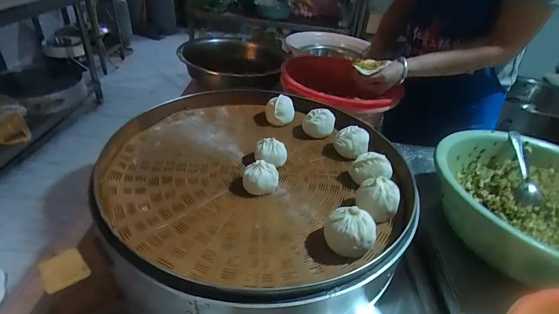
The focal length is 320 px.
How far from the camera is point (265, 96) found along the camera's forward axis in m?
0.697

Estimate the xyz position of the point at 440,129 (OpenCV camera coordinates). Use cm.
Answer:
(45.1, -7.7, 88.6)

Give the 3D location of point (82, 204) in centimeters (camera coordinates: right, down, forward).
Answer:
(-96.8, 23.3, 155.6)

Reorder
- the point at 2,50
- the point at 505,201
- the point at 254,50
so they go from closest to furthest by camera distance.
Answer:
the point at 505,201 < the point at 254,50 < the point at 2,50

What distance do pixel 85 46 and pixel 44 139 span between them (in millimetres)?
795

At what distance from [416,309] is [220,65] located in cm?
86.3

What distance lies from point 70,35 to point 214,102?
2184 millimetres

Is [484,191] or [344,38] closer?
[484,191]

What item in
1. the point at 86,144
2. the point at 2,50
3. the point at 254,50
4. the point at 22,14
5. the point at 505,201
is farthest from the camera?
the point at 2,50

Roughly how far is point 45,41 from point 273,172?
8.418ft

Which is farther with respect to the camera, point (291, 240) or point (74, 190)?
point (74, 190)

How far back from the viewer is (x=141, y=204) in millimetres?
448

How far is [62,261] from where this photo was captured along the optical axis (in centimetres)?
37.4

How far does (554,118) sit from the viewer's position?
155.9 cm

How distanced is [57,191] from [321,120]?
162.6 centimetres

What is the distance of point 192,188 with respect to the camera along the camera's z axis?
19.36 inches

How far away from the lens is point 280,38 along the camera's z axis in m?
2.677

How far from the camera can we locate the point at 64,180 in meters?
1.686

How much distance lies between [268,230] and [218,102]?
362mm

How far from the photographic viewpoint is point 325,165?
0.574 metres

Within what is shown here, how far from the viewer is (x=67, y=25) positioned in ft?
7.617

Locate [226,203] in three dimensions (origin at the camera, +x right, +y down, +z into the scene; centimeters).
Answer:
(-7.9, 6.9, 47.4)

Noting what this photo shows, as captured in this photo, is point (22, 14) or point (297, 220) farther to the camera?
point (22, 14)
